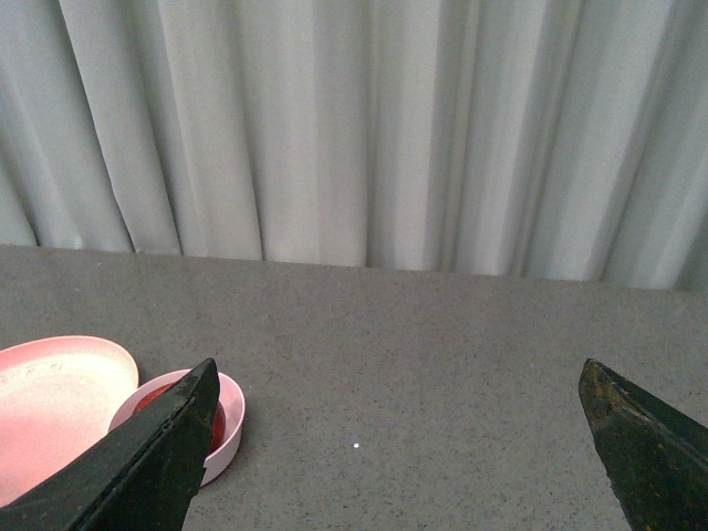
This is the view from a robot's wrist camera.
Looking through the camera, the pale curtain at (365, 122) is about 62.1 cm away.
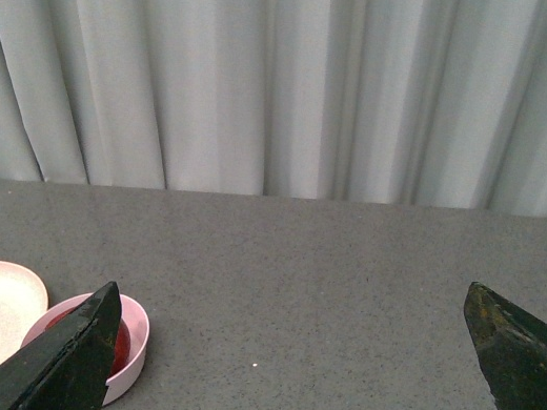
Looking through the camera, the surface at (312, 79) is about 62.7 cm away.
